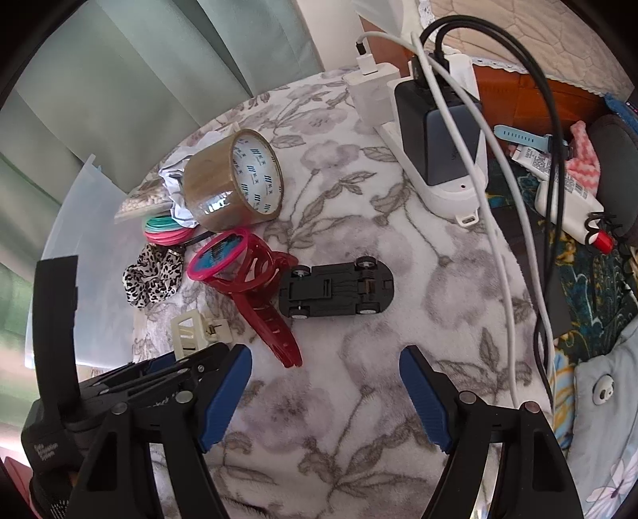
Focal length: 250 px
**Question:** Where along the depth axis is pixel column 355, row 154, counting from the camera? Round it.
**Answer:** about 8 inches

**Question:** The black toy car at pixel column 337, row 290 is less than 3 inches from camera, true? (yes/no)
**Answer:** no

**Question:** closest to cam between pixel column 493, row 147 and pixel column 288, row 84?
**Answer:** pixel column 493, row 147

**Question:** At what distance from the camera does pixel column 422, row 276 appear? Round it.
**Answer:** about 6 inches

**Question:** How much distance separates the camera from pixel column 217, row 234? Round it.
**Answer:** about 9 inches

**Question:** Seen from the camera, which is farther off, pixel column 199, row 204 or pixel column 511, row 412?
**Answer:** pixel column 199, row 204

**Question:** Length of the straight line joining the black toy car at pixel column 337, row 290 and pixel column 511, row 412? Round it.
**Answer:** about 5 inches

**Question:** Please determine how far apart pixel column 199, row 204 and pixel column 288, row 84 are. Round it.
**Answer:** about 13 inches

